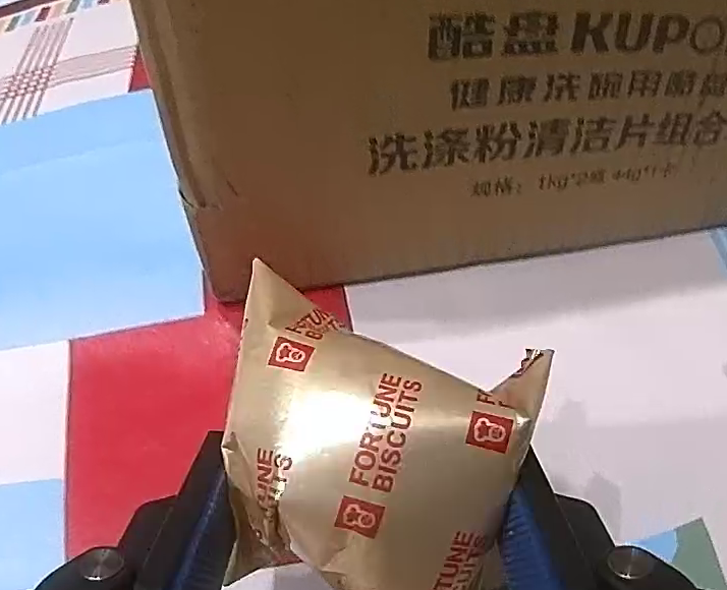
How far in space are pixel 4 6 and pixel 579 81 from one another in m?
0.460

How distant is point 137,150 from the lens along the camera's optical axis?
0.263 m

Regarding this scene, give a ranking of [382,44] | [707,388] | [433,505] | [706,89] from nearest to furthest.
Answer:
[433,505], [382,44], [706,89], [707,388]

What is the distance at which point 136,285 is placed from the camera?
0.214 meters

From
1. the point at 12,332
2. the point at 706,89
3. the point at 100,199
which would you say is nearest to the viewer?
the point at 706,89

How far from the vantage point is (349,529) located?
0.093 meters

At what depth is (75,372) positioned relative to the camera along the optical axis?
19.2 cm

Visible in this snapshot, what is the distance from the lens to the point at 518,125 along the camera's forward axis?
163mm

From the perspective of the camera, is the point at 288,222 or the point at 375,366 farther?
the point at 288,222

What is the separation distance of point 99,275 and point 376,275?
4.05 inches

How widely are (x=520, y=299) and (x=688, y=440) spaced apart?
2.89 inches

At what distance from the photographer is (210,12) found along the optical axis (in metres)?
0.124

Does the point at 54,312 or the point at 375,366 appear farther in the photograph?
the point at 54,312

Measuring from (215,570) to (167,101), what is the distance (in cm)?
10.6

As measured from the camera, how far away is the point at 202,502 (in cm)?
9.2

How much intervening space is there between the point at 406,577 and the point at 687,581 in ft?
0.148

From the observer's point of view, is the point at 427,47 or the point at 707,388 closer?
the point at 427,47

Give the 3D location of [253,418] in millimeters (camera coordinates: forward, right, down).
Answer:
(102, -18, 21)

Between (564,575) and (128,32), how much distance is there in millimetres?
374

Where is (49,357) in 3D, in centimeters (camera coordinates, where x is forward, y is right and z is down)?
(19.6, -10.8, 2.2)

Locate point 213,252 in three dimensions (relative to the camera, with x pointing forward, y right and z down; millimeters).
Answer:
(184, -45, -13)

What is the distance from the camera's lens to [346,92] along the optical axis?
5.78 inches

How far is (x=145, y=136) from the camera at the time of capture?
26.9 centimetres
